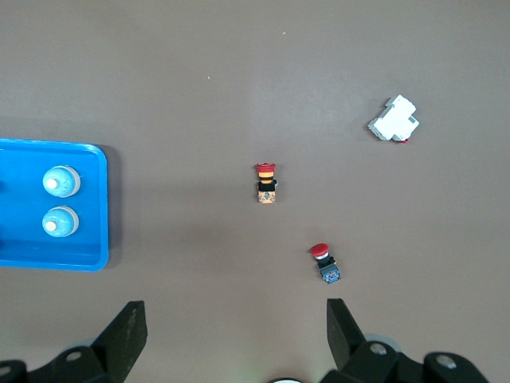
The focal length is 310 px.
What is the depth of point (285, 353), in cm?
70.1
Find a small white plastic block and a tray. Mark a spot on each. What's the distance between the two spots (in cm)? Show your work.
Small white plastic block: pixel (395, 124), depth ~ 58.0 cm
Tray: pixel (27, 246), depth ~ 65.9 cm
Offset across the image ~ 79.7 cm
Depth offset = 65.9 - 58.0 = 7.9 cm
Straight-line distance = sqrt(offset across the image**2 + depth offset**2) = sqrt(79.7**2 + 7.9**2) = 80.1 cm
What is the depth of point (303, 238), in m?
0.654
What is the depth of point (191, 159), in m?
0.627
